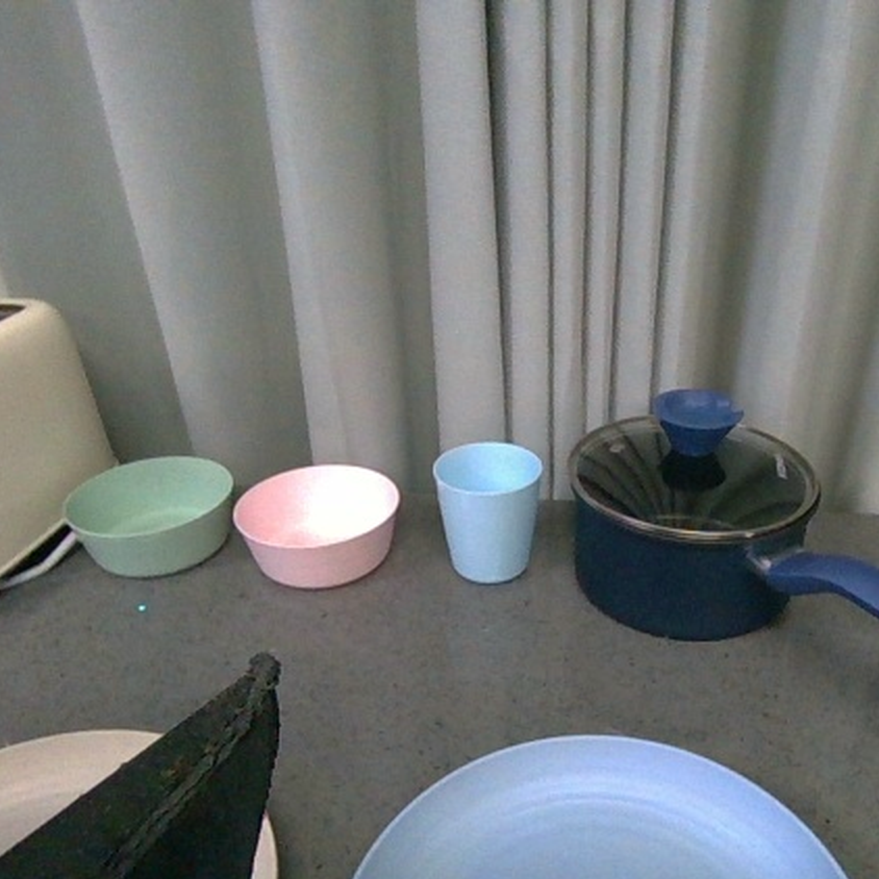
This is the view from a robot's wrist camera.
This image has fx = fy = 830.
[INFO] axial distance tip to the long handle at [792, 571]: 32 centimeters
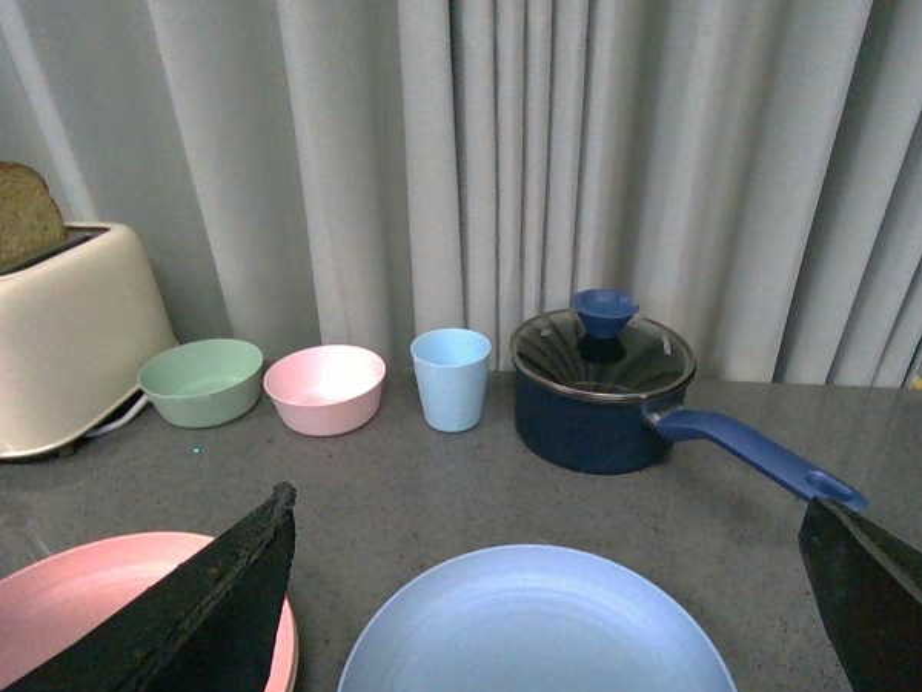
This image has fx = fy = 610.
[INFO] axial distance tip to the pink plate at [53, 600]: 19 centimeters
